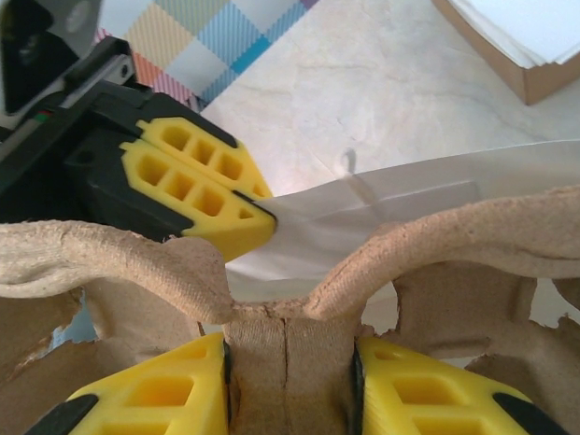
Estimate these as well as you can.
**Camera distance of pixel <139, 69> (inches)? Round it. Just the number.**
25

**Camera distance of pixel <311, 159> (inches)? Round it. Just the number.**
20

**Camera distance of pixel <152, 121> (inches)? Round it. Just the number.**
6

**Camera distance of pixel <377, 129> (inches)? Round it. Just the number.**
18

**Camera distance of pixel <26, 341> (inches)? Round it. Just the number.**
4

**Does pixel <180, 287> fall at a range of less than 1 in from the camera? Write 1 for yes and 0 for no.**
0

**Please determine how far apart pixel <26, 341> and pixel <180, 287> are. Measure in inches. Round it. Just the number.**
3

